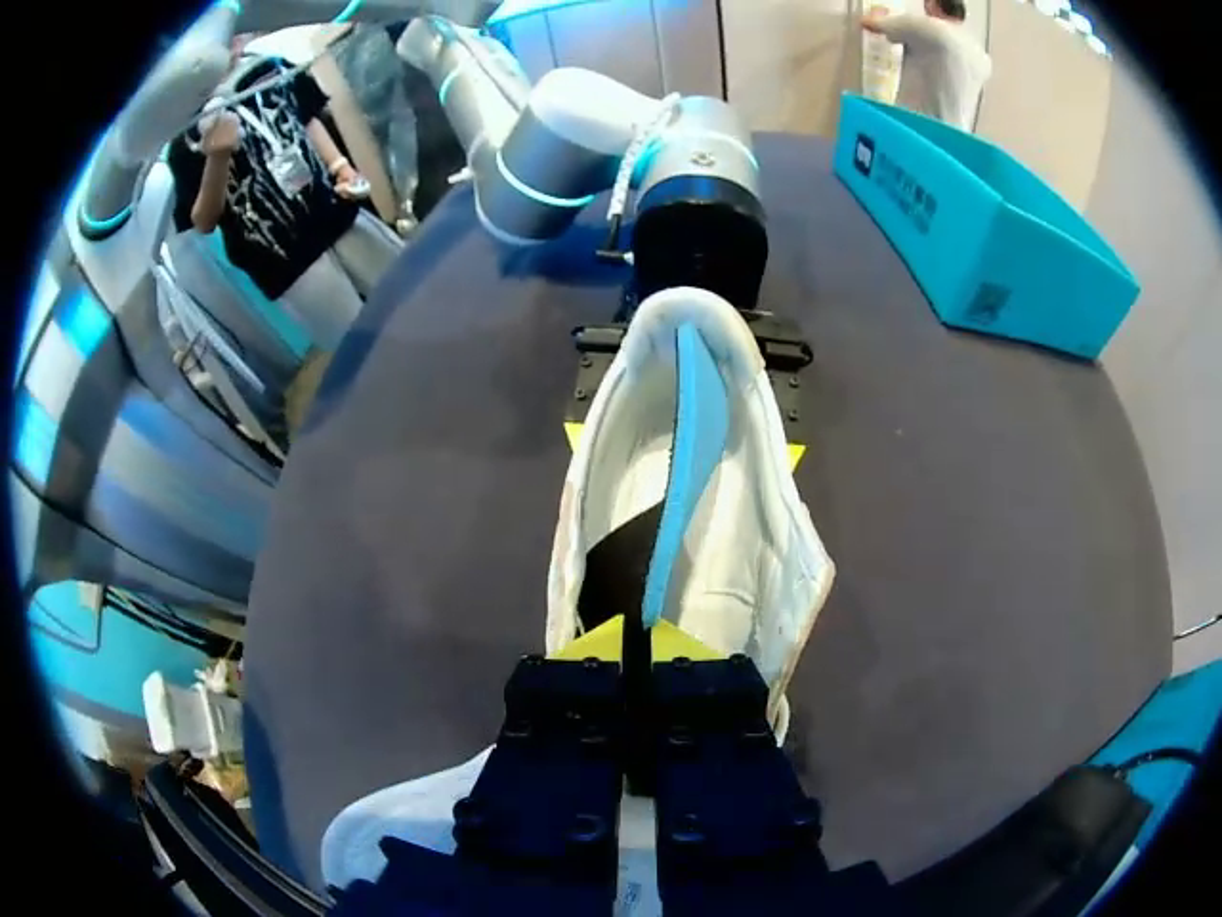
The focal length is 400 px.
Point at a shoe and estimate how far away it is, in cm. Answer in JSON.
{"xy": [680, 453], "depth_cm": 11.4}
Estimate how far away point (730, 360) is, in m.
0.133
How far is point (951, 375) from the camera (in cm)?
24.8
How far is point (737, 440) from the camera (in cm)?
14.0
